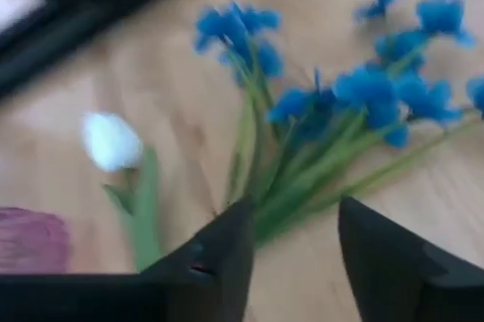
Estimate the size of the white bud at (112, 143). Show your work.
True size ~ 4.4 cm
Endpoints: (112, 113), (112, 172)
Size in the image = 172 - 113 = 59 px
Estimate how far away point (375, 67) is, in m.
0.204
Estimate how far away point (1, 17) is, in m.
0.347
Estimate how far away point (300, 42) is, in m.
0.231
